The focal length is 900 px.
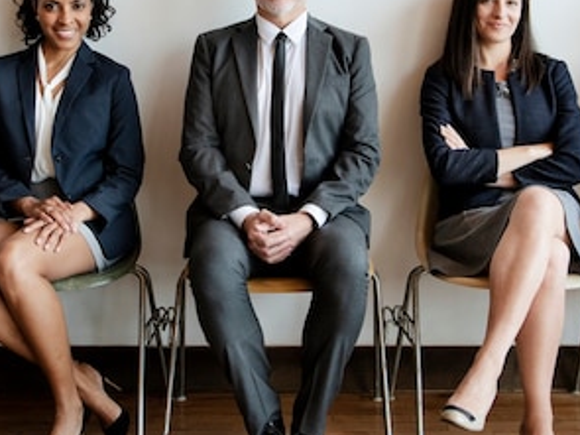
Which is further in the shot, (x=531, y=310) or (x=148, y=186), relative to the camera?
(x=148, y=186)

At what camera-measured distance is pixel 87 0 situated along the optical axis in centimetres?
282

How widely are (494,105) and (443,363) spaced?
0.96 metres

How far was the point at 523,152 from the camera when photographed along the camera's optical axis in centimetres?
282

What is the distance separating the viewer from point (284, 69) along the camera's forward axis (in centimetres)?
278

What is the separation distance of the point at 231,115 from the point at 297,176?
0.28 metres

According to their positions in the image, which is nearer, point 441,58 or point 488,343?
point 488,343

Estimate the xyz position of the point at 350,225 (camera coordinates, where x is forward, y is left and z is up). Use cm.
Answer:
(269, -18, -2)

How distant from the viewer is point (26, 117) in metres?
2.81

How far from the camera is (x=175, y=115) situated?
3.08 meters

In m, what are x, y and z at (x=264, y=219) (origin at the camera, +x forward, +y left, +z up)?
(2.62, 0.07, 0.00)

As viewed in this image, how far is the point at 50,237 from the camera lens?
264 cm

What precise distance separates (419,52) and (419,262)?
0.74 metres

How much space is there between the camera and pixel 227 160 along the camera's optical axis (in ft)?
9.28

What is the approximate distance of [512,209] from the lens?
2.61m

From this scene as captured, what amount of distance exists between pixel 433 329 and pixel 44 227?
4.66 ft

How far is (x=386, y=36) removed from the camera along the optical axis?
303 centimetres

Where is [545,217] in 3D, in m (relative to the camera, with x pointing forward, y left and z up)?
(2.55, -0.72, 0.00)

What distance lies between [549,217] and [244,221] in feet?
2.86

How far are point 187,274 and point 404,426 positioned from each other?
2.93 ft
